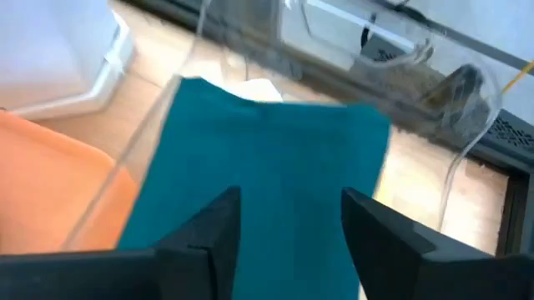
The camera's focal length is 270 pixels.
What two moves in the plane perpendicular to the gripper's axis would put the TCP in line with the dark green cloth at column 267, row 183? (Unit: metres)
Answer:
Go 0.011 m to the left and 0.026 m down.
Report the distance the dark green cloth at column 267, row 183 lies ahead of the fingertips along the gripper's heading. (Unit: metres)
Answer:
0.061 m in the pointing direction.
